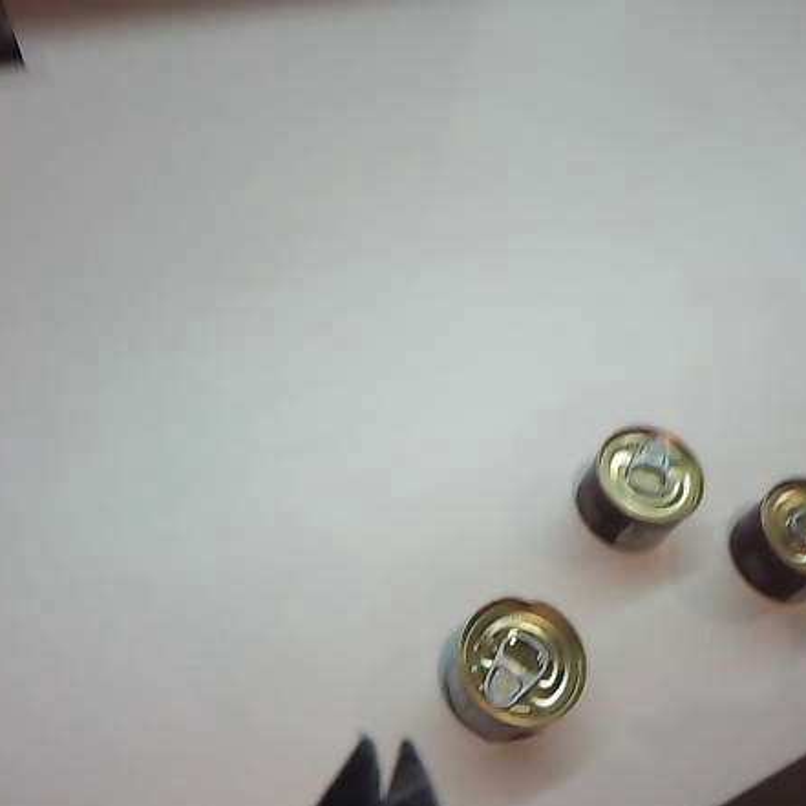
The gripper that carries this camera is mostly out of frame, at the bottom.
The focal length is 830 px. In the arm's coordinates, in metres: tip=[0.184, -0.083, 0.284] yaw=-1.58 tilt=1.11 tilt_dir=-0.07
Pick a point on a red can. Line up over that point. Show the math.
Red can: pixel (516, 666)
Where the gripper would land: below the picture
Offset right in the picture ≈ 0.057 m
Offset up in the picture ≈ 0.095 m
Picture right, in the arm's axes = (cos(yaw), sin(yaw)) = (cos(-1.58), sin(-1.58)) = (-0.009, -1.000)
Picture up, in the arm's axes = (-sin(yaw), cos(yaw)) = (1.000, -0.009)
Move = offset right × picture right + offset up × picture up = 0.057 × (-0.009, -1.000) + 0.095 × (1.000, -0.009) = (0.094, -0.058) m
Goal = tip + move = (0.184, -0.083) + (0.094, -0.058) = (0.278, -0.141) m
Length of the move = √(0.094² + (-0.058)²) = 0.110 m
Lined up before moving (within 0.02 m)? 0.110 ≥ 0.02, so no
